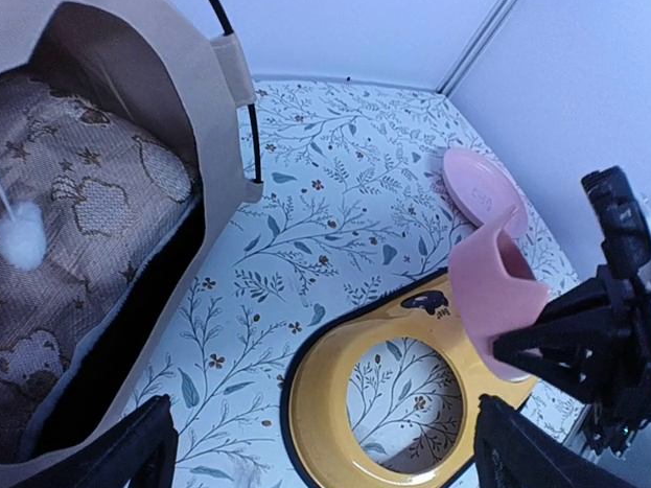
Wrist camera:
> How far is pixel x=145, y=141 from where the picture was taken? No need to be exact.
27 centimeters.
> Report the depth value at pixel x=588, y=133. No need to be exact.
57 centimeters.
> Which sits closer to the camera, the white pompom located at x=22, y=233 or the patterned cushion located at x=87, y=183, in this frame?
The white pompom.
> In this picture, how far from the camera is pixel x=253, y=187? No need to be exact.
37 centimeters.
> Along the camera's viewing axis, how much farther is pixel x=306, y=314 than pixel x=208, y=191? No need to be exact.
7 centimeters.
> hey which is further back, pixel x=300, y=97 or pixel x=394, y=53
Pixel x=394, y=53.
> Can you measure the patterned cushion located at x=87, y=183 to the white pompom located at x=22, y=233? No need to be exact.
8 centimeters.
